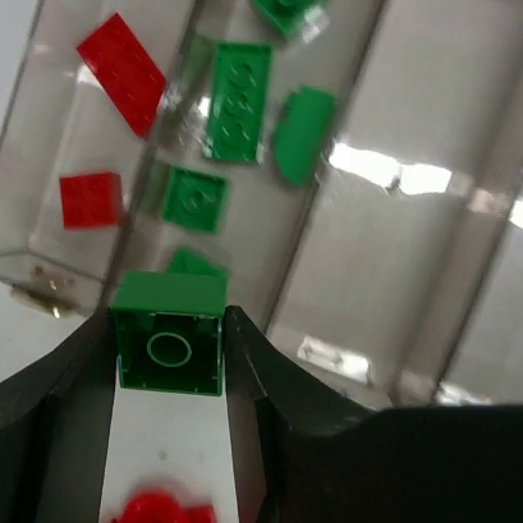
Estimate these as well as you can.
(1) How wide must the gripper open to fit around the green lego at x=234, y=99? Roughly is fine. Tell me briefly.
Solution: The green lego at x=234, y=99 is approximately 3 centimeters in width.
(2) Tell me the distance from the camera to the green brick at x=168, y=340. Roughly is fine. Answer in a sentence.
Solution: From the viewpoint of this photo, the green brick at x=168, y=340 is 14 centimeters away.
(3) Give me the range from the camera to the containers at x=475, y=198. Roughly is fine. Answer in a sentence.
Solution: The camera is separated from the containers at x=475, y=198 by 27 centimeters.
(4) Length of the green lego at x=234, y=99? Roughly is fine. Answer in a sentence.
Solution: The maximum extent of the green lego at x=234, y=99 is roughly 7 centimeters.
